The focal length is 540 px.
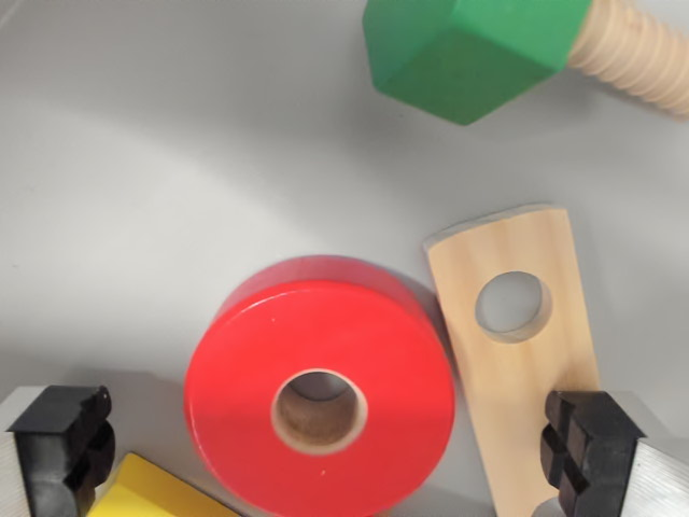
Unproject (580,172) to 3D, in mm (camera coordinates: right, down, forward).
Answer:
(41, -16, 98)

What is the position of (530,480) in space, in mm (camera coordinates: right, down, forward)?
(36, 45, 113)

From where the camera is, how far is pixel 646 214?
0.329 ft

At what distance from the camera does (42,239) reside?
94 millimetres

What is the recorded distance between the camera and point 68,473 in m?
0.087

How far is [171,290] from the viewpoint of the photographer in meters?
0.102

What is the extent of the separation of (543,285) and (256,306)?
0.053 m

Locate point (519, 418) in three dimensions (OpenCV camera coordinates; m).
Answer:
(0.033, 0.031, 0.108)

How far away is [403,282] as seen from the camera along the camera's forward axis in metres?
0.103

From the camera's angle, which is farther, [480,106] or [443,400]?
[443,400]

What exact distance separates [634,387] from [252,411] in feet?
0.251

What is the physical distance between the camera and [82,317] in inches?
4.01

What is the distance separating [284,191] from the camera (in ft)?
0.317

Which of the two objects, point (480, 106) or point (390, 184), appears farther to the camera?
point (390, 184)

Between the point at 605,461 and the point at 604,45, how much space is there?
62 millimetres

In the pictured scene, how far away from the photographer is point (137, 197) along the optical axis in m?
0.094

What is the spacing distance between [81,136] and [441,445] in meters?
0.079

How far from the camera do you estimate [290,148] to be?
0.094 m

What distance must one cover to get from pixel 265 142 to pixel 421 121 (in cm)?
2.7

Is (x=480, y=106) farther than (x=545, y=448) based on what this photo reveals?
No

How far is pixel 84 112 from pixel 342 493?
0.078 m
